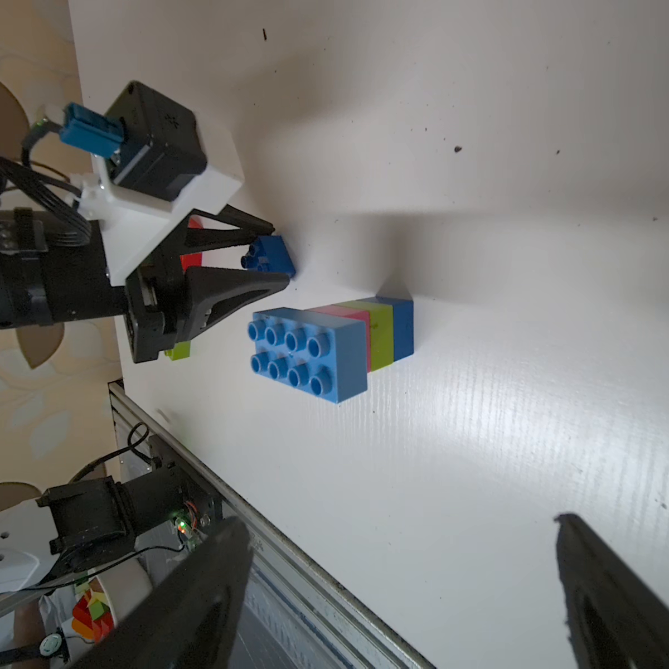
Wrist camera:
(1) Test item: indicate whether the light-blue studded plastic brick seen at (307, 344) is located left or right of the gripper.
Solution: left
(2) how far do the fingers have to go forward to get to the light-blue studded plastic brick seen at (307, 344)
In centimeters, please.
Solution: approx. 8.7 cm
